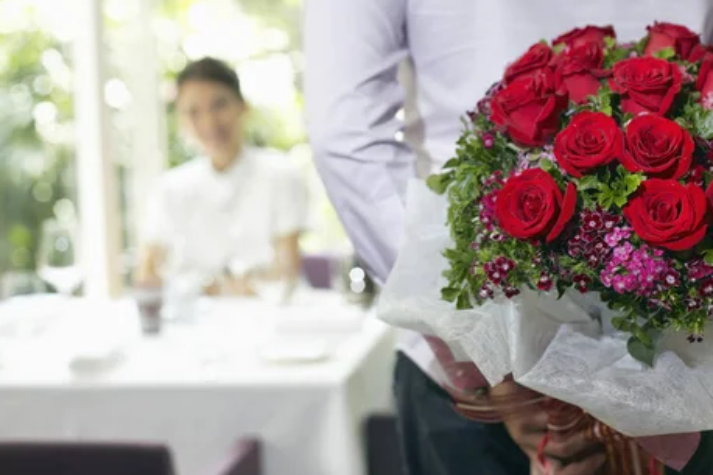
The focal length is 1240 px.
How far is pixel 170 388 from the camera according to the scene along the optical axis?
2.63 meters

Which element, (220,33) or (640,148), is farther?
(220,33)

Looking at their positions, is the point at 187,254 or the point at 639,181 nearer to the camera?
the point at 639,181

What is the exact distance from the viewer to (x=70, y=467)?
6.79 feet

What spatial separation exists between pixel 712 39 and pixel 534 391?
54cm

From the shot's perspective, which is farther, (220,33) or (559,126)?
(220,33)

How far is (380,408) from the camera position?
2898 mm

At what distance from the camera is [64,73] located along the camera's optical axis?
6.55 m

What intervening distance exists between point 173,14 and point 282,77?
0.67 metres

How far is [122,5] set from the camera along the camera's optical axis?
6.19 metres

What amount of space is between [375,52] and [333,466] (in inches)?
53.4

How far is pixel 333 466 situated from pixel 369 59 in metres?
1.36

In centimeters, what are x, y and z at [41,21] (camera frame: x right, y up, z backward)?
(-165, 114, -658)

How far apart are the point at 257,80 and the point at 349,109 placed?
535 cm

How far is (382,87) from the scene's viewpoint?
1.43 meters

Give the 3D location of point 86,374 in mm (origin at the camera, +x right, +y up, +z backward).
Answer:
(-595, -302, -2760)

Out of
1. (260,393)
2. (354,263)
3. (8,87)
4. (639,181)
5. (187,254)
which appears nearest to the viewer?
(639,181)

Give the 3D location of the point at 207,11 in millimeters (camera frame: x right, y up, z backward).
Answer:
(-802, 1218, -6737)

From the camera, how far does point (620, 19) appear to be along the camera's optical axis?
1.46 m

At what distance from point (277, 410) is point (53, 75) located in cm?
443

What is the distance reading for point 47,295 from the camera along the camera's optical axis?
336cm

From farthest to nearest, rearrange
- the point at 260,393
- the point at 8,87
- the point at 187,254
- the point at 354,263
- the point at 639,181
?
the point at 8,87, the point at 187,254, the point at 354,263, the point at 260,393, the point at 639,181

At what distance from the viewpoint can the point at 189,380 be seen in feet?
8.69
